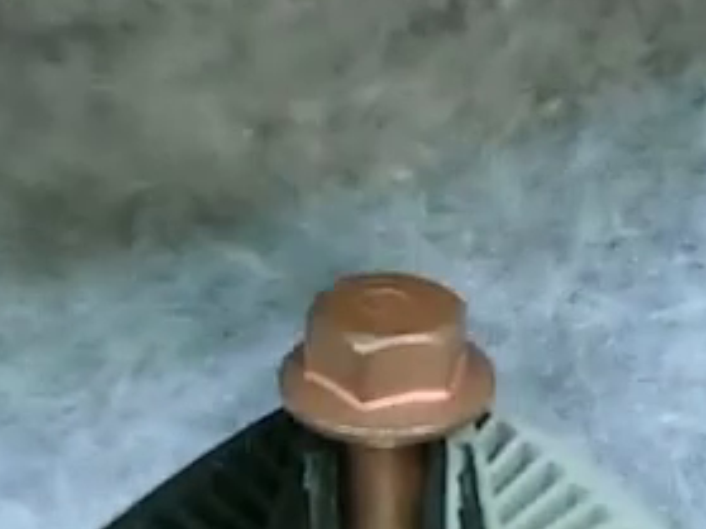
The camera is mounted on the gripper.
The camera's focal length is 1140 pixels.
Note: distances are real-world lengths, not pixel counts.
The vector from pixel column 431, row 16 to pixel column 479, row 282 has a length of 1 inch.
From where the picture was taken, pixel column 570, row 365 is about 5 inches away.
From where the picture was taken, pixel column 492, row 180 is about 5 inches away.
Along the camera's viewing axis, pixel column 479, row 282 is 5 inches out.
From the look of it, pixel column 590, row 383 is 5 inches from the camera.
